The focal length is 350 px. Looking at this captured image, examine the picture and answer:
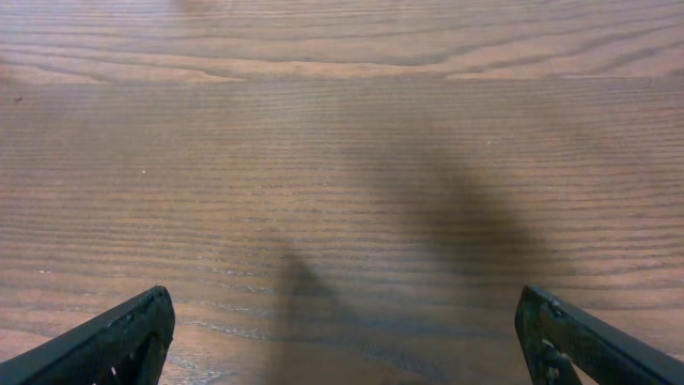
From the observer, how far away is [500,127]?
0.688 ft

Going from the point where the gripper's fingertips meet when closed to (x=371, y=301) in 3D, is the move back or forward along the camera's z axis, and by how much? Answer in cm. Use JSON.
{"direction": "forward", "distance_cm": 6.4}

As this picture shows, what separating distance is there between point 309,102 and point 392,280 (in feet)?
0.422

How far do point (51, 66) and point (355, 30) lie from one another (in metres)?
0.236

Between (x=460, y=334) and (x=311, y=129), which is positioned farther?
(x=311, y=129)

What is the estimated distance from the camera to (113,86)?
0.248 m

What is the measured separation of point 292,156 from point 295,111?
0.120 ft

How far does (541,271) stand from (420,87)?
134 mm

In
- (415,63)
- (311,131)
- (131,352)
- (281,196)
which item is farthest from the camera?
(415,63)

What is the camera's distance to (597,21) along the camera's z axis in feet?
0.856

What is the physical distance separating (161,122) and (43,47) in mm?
152

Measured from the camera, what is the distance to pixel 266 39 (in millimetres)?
268

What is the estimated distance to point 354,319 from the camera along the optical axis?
15.4 centimetres

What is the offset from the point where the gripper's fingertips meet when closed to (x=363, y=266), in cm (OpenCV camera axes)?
(1.2, 0.2, 7.2)

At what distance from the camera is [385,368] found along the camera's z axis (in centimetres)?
14.3

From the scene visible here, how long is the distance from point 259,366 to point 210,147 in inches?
5.08

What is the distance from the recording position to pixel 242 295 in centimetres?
16.2

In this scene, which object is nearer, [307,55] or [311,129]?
[311,129]

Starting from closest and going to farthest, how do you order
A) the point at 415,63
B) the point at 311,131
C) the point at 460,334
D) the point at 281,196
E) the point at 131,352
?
the point at 131,352 < the point at 460,334 < the point at 281,196 < the point at 311,131 < the point at 415,63

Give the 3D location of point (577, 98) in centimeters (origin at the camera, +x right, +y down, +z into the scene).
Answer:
(15.2, -5.9, 21.9)

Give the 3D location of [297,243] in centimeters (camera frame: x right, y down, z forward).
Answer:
(-2.1, 2.6, 17.6)

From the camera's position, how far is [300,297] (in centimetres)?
16.0

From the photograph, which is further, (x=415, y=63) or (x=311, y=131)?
(x=415, y=63)

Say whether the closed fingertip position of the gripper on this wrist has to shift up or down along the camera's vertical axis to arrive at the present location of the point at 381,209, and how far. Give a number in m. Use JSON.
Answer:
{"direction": "up", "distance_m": 0.025}

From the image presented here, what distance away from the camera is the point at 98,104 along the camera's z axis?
238 millimetres

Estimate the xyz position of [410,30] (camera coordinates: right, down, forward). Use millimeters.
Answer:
(55, -123, 265)

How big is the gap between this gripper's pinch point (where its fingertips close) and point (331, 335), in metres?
0.063
